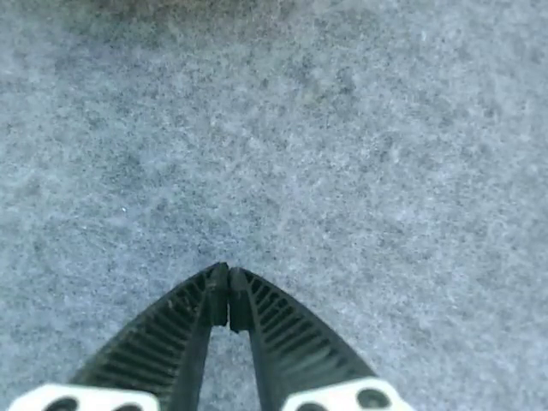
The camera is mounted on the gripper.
1. what depth is the point at column 318, row 247 at
In inches, please.
Roughly 6.2 inches from the viewpoint.
2. What's the range from the camera to the point at column 247, row 144 (inches)?
Around 6.4 inches.
3. Estimate the distance that separates the point at column 219, row 68 and the point at column 78, row 171. In inches, please.
Straight line: 2.9 inches.
4. Depth estimate for the point at column 73, row 32, please. In inches, please.
Somewhere near 6.7 inches.
